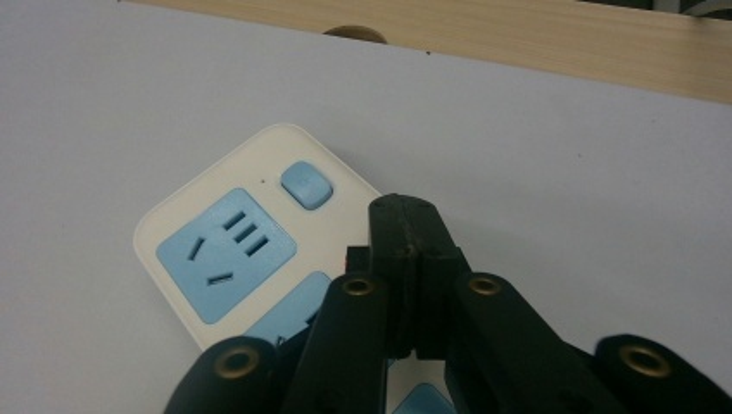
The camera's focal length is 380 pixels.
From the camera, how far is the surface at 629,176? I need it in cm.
15.5 centimeters
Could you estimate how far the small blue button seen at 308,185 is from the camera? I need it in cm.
12.6 centimeters
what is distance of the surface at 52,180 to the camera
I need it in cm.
17.5 centimeters
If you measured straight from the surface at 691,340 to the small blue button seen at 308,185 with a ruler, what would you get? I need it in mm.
137 millimeters
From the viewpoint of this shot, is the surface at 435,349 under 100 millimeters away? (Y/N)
Y
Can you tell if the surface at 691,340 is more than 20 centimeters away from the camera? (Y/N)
N
